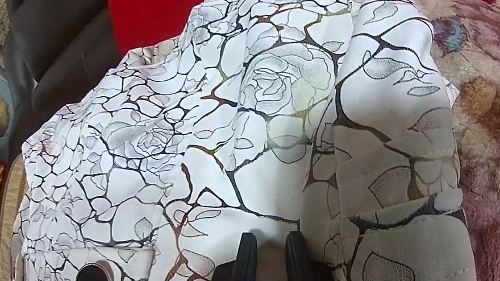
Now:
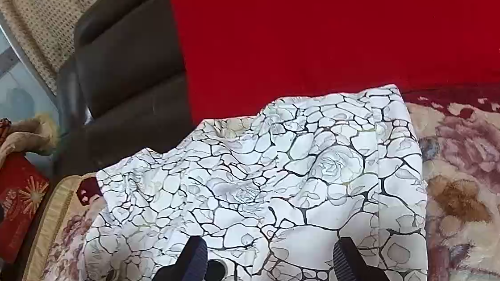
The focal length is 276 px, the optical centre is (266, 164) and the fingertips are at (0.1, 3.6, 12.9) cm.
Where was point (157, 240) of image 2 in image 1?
[50, 224]
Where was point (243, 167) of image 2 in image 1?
[159, 98]
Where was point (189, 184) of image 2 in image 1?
[87, 135]
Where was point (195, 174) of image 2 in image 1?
[96, 121]
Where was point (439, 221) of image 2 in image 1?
[494, 166]
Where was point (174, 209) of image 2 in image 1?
[72, 172]
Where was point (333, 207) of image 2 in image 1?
[282, 166]
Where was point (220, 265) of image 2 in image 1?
[103, 273]
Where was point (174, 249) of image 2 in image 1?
[60, 241]
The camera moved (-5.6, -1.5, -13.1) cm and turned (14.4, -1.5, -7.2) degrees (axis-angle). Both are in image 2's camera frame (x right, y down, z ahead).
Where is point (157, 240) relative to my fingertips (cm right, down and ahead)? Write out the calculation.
Same point in image 1: (50, 224)
Lens distortion: too large to triangulate
Estimated depth ≈ 30.5 cm
Right of the camera ≈ -13.1 cm
Down from the camera ≈ 9.2 cm
Offset = (right, down, depth) - fingertips = (-13.1, 9.2, 30.5) - (0.1, 3.6, 12.9) = (-13.2, 5.6, 17.6) cm
If I closed now, would that point be between the fingertips? no
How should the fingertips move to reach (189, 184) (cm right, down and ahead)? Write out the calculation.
Same point in image 1: (87, 135)
Lens distortion: too large to triangulate
Estimated depth ≈ 35.2 cm
Right of the camera ≈ -10.2 cm
Down from the camera ≈ 2.7 cm
Offset = (right, down, depth) - fingertips = (-10.2, 2.7, 35.2) - (0.1, 3.6, 12.9) = (-10.3, -0.9, 22.3) cm
If I closed now, would that point be between the fingertips? no
